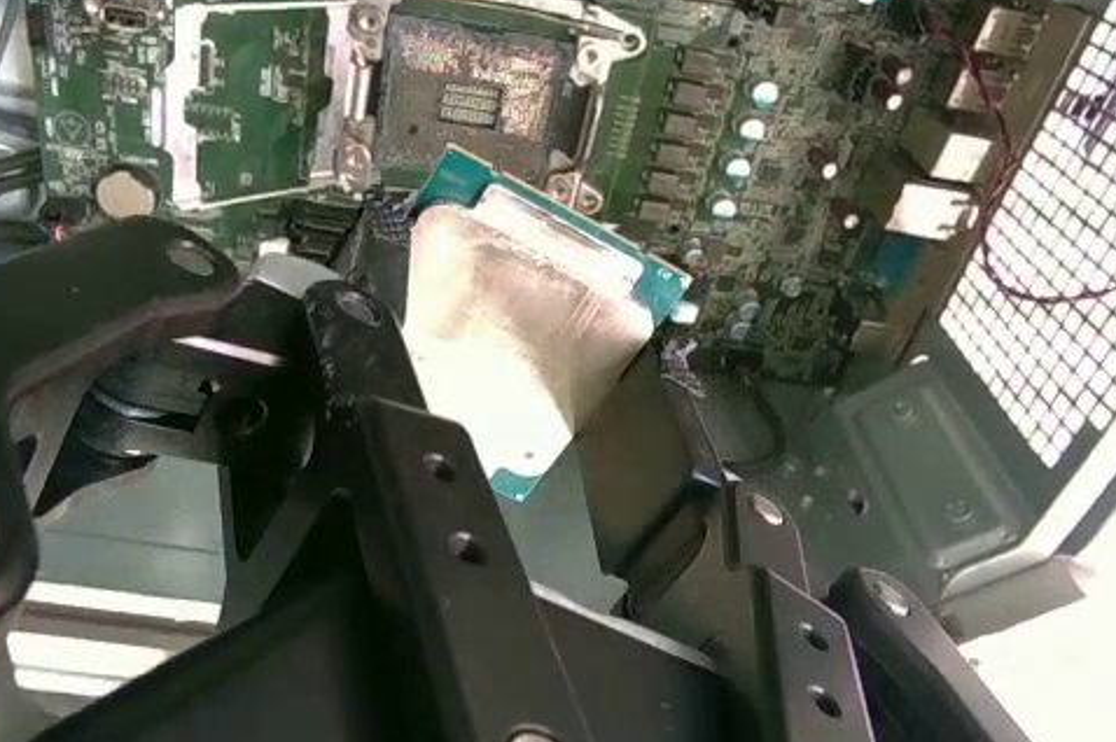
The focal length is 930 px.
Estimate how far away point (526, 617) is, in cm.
7.4
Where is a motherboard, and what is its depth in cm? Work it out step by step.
Position in the image: (659, 15)
Edge pixels: (40, 100), (958, 100)
Span in pixels = 958 - 40 = 918 px
Real span ≈ 29.3 cm
Distance from the camera = focal length * real span / span in pixels = 930 * 29.3 / 918 = 29.7 cm
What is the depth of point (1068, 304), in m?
0.25
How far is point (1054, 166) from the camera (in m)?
0.26
